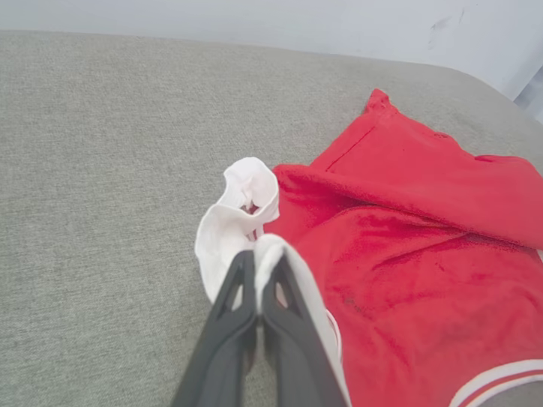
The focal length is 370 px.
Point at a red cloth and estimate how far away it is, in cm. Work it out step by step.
Position in the image: (419, 222)
Opposite edges: (342, 133), (534, 378)
Apparent size = √((534 − 342)² + (378 − 133)²) = 311 px
Real size ≈ 24.5 cm
Distance = focal length × real size ÷ apparent size = 370 × 24.5 ÷ 311 = 29.1 cm
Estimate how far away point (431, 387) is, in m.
0.209
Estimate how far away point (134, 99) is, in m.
0.305
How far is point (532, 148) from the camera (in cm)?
47.9
